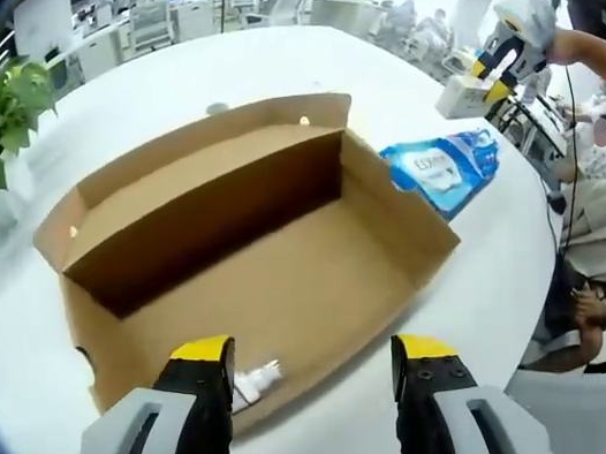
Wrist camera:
<question>What is the distance between the camera and the spot at pixel (410, 349)? Answer in millimetres. Number only.</question>
<answer>89</answer>
<question>What is the distance between the camera and the spot at pixel (385, 280)? Answer in millimetres. Number only.</question>
<answer>238</answer>
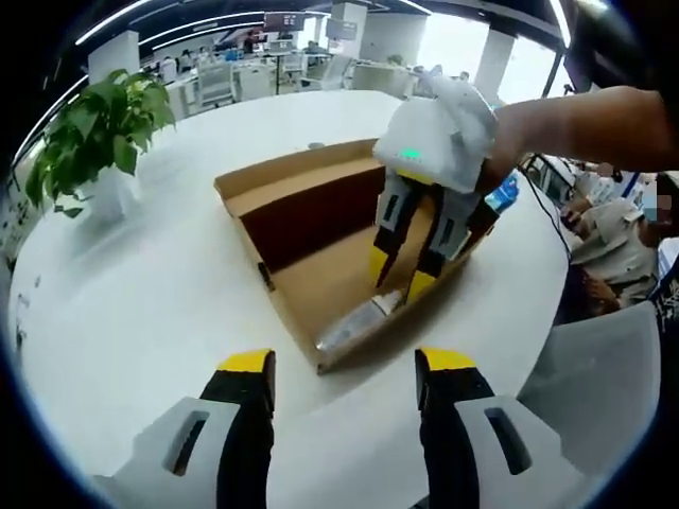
<question>What is the distance between the camera and the spot at pixel (316, 87)? Answer in millimetres. Number only.</question>
<answer>1966</answer>
<question>What is the distance between the camera and the spot at pixel (407, 327)? Answer in millimetres. Number only.</question>
<answer>245</answer>
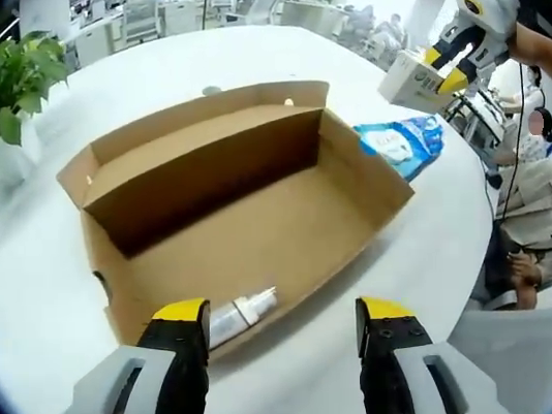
<question>What is the distance between the camera and the spot at pixel (181, 52)? Answer in millimetres. Number only.</question>
<answer>508</answer>
<question>What is the distance between the camera and the spot at pixel (200, 125)? Answer in millimetres. Number only.</question>
<answer>305</answer>
